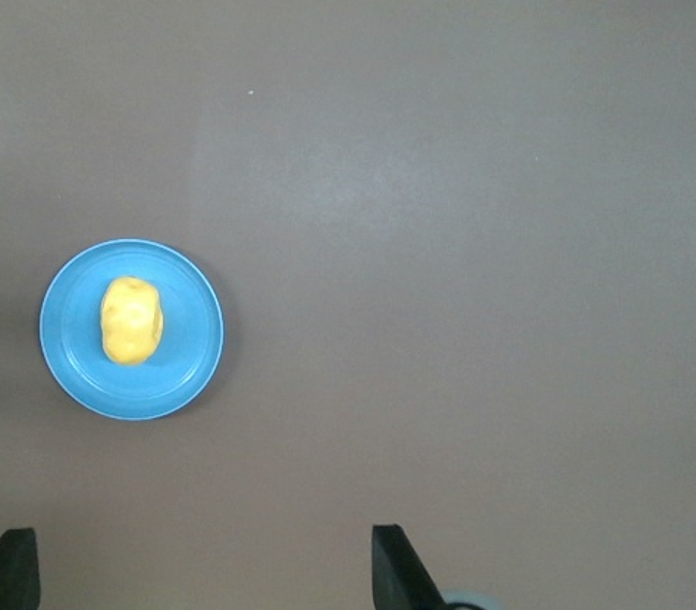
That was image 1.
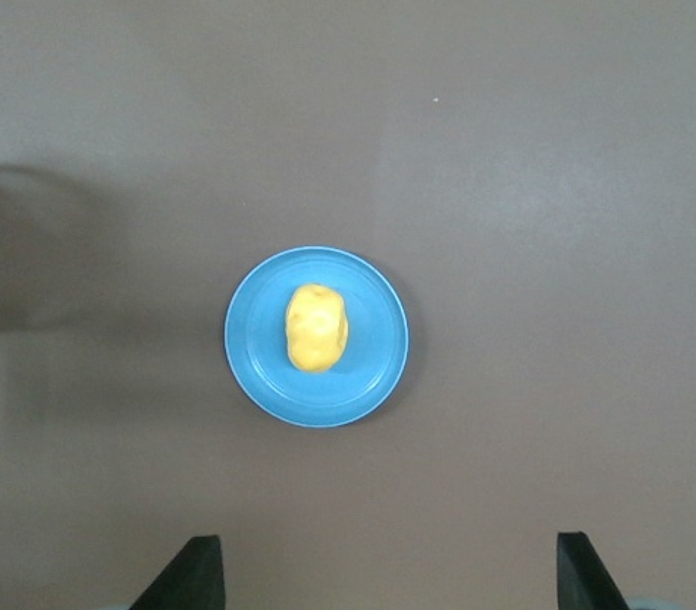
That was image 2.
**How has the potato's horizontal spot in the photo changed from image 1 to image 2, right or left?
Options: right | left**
right

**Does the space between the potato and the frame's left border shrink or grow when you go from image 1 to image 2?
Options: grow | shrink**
grow

